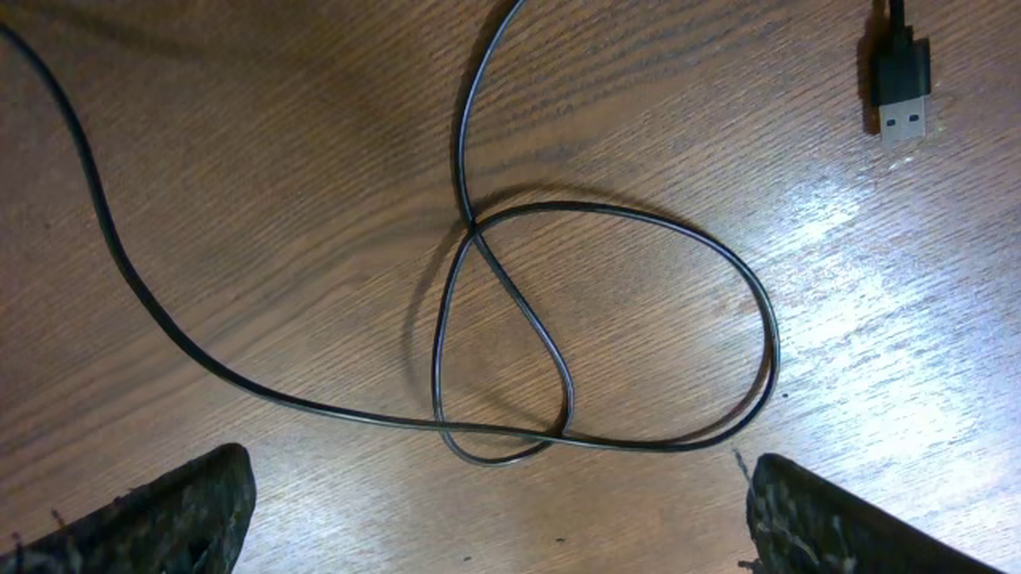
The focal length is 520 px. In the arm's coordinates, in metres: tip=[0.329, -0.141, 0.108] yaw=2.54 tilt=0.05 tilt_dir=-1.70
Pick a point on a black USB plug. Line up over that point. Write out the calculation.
Black USB plug: at (902, 80)
Going straight down, the gripper lands at: (514, 262)
Offset right in the picture ≈ 0.128 m
Offset up in the picture ≈ 0.068 m
Picture right, in the arm's axes = (cos(yaw), sin(yaw)) = (cos(2.54), sin(2.54)) = (-0.824, 0.566)
Picture up, in the arm's axes = (-sin(yaw), cos(yaw)) = (-0.566, -0.824)
Move = offset right × picture right + offset up × picture up = 0.128 × (-0.824, 0.566) + 0.068 × (-0.566, -0.824) = (-0.144, 0.016) m
New position = tip + move = (0.329, -0.141) + (-0.144, 0.016) = (0.185, -0.125) m
Length of the move = √((-0.144)² + 0.016²) = 0.145 m
Lined up already (within 0.02 m)? 0.145 ≥ 0.02, so no
